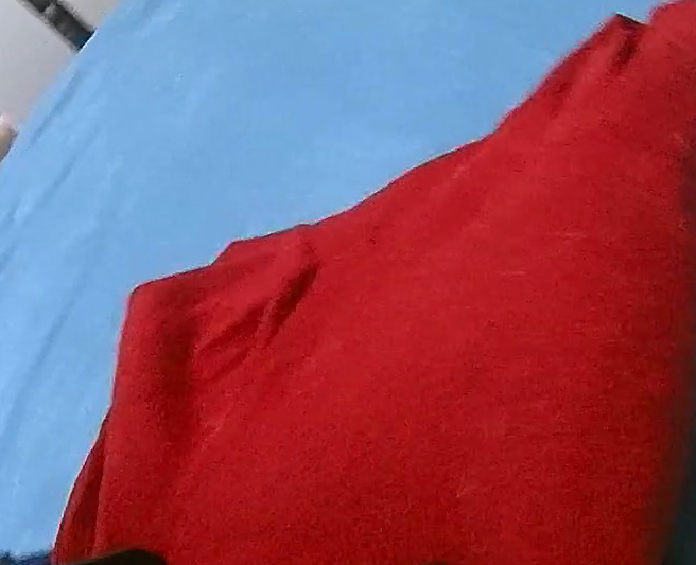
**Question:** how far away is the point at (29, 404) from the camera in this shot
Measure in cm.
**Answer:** 47.5 centimeters.

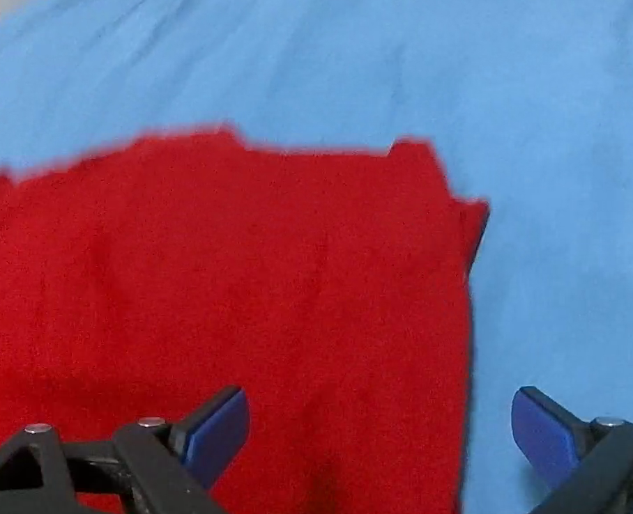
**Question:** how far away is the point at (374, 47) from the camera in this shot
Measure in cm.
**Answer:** 46.4 centimeters.

